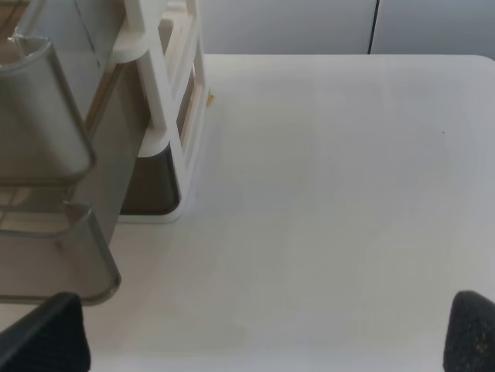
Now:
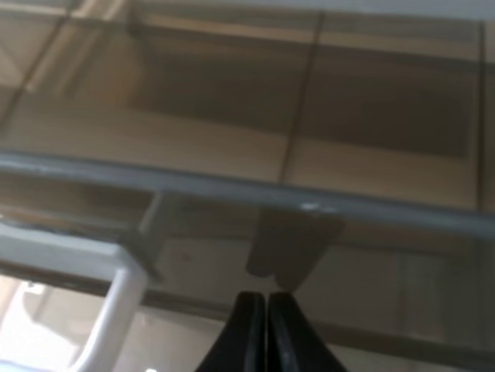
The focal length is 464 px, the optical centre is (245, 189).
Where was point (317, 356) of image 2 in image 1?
on the gripper
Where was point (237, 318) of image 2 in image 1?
on the gripper
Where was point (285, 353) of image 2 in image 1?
on the gripper
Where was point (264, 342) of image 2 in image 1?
on the gripper
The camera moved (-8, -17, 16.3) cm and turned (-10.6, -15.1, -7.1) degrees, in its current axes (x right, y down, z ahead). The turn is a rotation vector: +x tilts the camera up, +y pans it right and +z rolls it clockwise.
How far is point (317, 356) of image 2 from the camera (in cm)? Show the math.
Match in image 1: it moves with the camera, so can't triangulate
Depth by eye ≈ 8.5 cm
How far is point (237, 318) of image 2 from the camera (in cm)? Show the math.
Match in image 1: it moves with the camera, so can't triangulate
Depth by eye ≈ 9.9 cm
